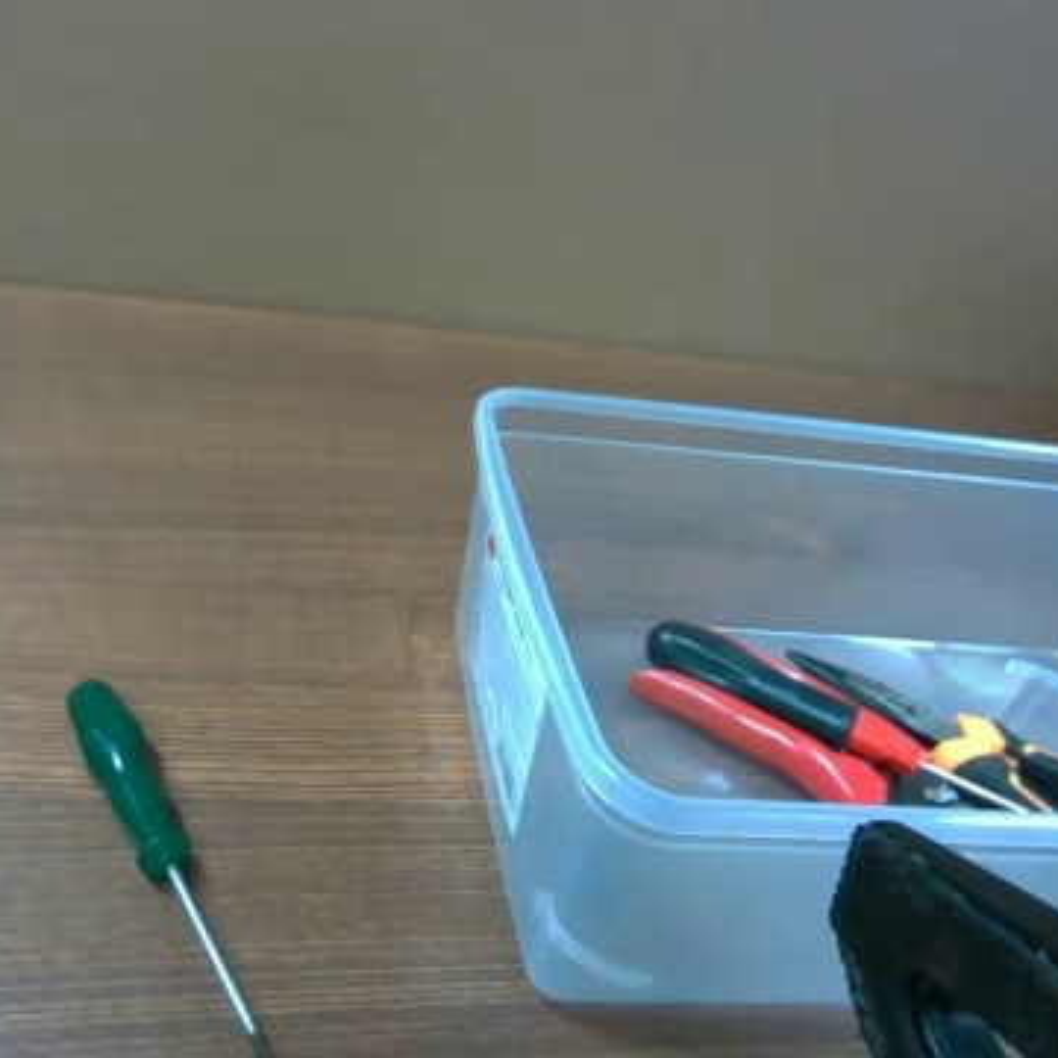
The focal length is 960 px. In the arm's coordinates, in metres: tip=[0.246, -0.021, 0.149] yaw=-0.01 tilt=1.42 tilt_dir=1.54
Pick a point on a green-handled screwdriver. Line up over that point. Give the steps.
Green-handled screwdriver: pixel (116, 750)
Spot straight below the gripper: below the image
Offset right in the image ≈ -0.062 m
Offset up in the image ≈ 0.138 m
Image right, in the arm's axes = (cos(yaw), sin(yaw)) = (cos(-0.01), sin(-0.01)) = (1.000, -0.010)
Image up, in the arm's axes = (-sin(yaw), cos(yaw)) = (0.010, 1.000)
Move = offset right * image right + offset up * image up = -0.062 * (1.000, -0.010) + 0.138 * (0.010, 1.000) = (-0.061, 0.139) m
Goal = tip + move = (0.246, -0.021) + (-0.061, 0.139) = (0.185, 0.118) m
Distance to move = sqrt((-0.061)^2 + 0.139^2) = 0.152 m
Lined up before the move (within 0.02 m)? 0.152 >= 0.02, so no
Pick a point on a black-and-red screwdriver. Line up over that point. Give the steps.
Black-and-red screwdriver: pixel (692, 650)
Spot straight below the gripper: below the image
Offset right in the image ≈ 0.131 m
Offset up in the image ≈ 0.206 m
Image right, in the arm's axes = (cos(yaw), sin(yaw)) = (cos(-0.01), sin(-0.01)) = (1.000, -0.010)
Image up, in the arm's axes = (-sin(yaw), cos(yaw)) = (0.010, 1.000)
Move = offset right * image right + offset up * image up = 0.131 * (1.000, -0.010) + 0.206 * (0.010, 1.000) = (0.133, 0.205) m
Goal = tip + move = (0.246, -0.021) + (0.133, 0.205) = (0.379, 0.184) m
Distance to move = sqrt(0.133^2 + 0.205^2) = 0.244 m
Lined up before the move (within 0.02 m)? 0.244 >= 0.02, so no
